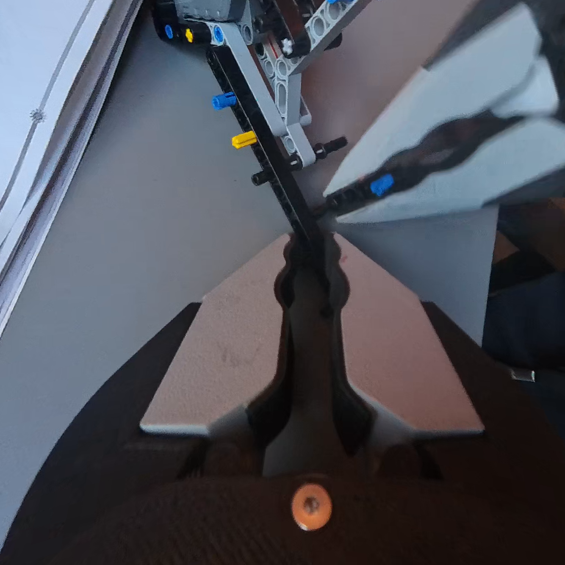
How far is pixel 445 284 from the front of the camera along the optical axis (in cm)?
19.1

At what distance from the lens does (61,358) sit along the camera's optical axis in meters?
0.117

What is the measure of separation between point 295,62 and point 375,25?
0.142m

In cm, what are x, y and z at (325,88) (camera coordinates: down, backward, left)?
(-11.0, -18.6, -2.5)

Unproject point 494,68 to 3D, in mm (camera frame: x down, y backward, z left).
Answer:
(-83, -121, -82)

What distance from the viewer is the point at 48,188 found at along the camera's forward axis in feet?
0.408

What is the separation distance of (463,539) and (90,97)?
164 mm

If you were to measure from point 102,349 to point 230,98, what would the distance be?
0.103m

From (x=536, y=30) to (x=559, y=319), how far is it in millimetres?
223

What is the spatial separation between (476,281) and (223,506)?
0.202 metres

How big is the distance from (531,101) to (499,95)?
0.082ft

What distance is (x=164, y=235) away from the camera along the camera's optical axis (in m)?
0.136

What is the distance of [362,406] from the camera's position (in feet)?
0.225

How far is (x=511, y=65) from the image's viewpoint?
0.120 metres

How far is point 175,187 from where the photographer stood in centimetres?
14.2

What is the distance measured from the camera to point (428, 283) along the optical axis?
0.186 m

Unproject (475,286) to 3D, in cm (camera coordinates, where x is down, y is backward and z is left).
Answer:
(0.2, -20.0, -12.1)

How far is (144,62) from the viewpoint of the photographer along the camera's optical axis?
5.79 inches
